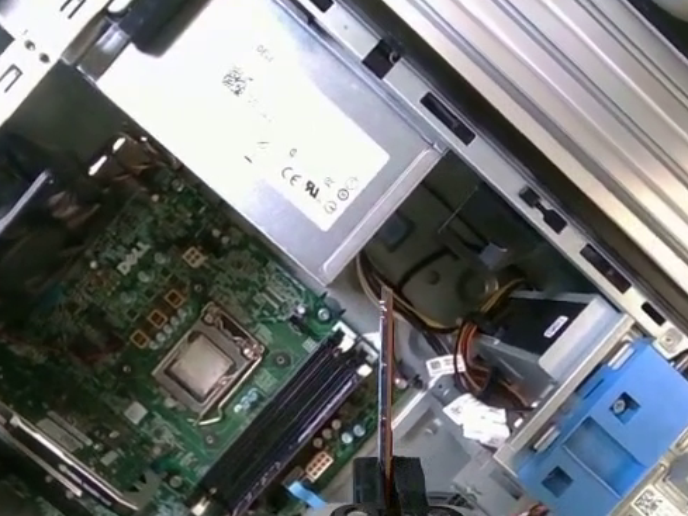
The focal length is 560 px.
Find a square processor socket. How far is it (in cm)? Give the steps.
Position in the image: (218, 353)
Endpoints: (178, 400), (240, 325)
Size in the image = √((240 - 178)² + (400 - 325)²) = 97 px
Real size ≈ 6.7 cm
Depth = focal length · real size / size in the image = 560 · 6.7 / 97 = 38.7 cm
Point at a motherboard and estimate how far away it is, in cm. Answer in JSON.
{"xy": [175, 381], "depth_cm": 38.0}
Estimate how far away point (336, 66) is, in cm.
23.3
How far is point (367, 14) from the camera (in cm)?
22.0
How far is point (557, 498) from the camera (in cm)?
24.1
